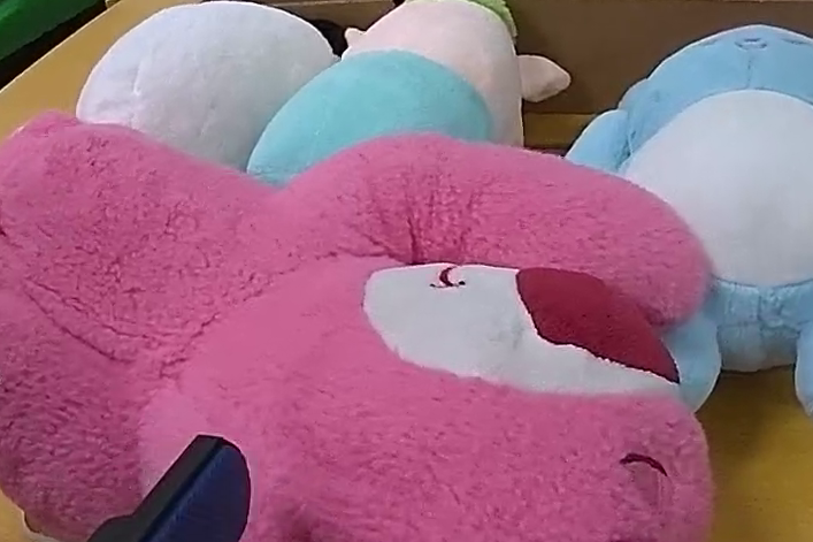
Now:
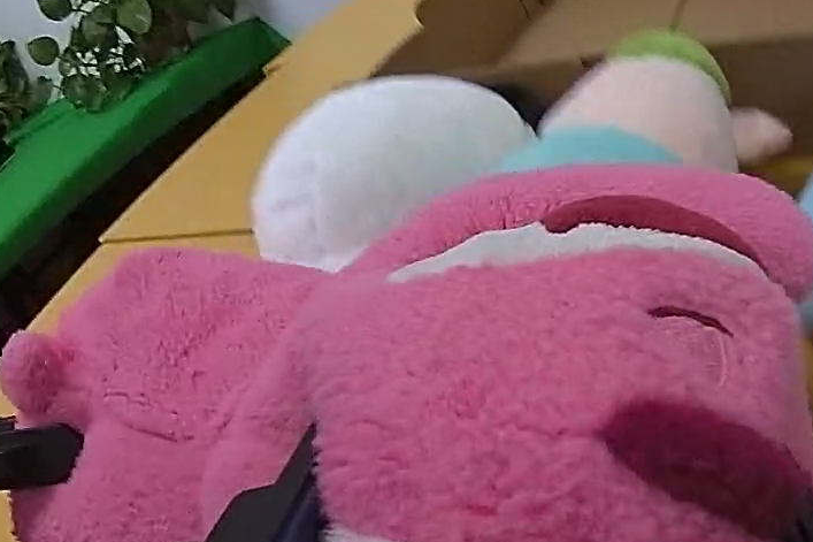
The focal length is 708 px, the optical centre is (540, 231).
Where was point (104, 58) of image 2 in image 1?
out of view
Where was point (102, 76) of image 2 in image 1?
out of view
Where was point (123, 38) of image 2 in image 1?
out of view
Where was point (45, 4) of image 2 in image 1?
out of view
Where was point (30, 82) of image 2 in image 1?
out of view
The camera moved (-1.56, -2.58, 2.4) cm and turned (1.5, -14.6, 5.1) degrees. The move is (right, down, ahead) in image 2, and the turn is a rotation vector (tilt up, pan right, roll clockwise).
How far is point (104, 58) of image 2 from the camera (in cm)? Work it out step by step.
Match in image 1: out of view, so can't triangulate
Estimated depth ≈ 122.5 cm
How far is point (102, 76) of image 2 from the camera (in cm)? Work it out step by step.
Match in image 1: out of view, so can't triangulate
Estimated depth ≈ 122.7 cm
